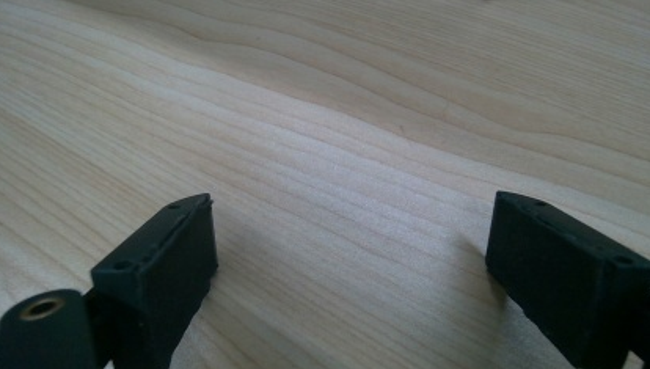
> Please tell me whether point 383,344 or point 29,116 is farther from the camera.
point 29,116
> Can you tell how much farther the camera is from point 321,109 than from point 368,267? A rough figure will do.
29 millimetres
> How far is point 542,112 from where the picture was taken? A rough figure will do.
131 millimetres
